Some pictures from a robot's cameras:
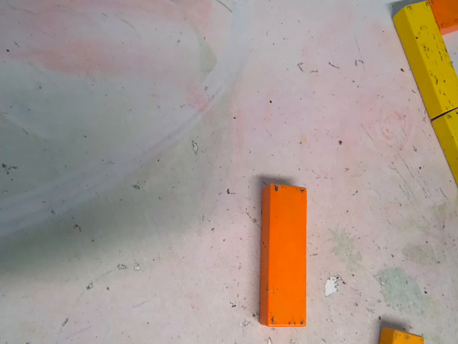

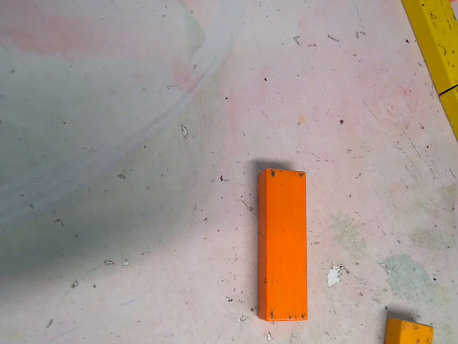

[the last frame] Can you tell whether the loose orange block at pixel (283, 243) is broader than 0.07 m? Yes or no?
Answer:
No.
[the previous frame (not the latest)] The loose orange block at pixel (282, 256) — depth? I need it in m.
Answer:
Roughly 0.225 m.
